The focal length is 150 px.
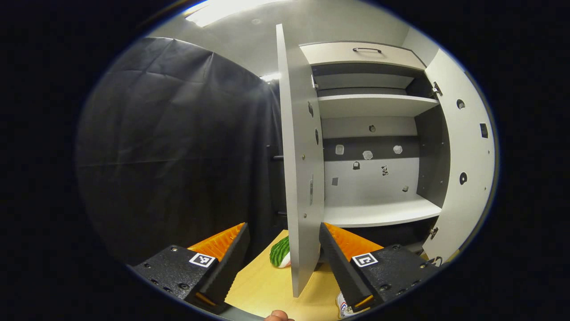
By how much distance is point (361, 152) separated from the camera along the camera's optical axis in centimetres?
54.7

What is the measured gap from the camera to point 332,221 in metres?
0.433

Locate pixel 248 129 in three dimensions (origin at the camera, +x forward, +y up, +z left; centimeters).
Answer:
(80.2, 21.7, 21.3)

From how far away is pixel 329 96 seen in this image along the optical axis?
37.1 centimetres

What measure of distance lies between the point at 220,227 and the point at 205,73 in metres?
0.839

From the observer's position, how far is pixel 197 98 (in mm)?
470

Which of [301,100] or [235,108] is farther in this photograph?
[235,108]

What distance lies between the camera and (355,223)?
15.15 inches

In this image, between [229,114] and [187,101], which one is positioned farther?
[229,114]

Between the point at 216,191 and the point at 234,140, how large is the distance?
308mm

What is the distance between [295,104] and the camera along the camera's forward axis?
0.179m

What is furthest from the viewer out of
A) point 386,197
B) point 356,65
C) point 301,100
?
point 386,197

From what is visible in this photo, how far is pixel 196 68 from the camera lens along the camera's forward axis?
1.387 ft

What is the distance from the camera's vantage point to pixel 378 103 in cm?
35.2

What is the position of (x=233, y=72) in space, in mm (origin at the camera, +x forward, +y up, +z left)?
(661, 615, 313)

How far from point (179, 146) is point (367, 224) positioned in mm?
717

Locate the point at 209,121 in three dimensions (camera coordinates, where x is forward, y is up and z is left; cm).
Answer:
(54.3, 20.5, 33.5)

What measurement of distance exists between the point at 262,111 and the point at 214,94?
42.2 centimetres

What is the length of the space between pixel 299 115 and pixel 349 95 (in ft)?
0.895

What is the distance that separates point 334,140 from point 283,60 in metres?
0.477

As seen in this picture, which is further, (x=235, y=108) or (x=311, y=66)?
(x=235, y=108)

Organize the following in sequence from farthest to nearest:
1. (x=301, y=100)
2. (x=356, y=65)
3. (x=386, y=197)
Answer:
1. (x=386, y=197)
2. (x=356, y=65)
3. (x=301, y=100)

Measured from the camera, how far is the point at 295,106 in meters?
0.178
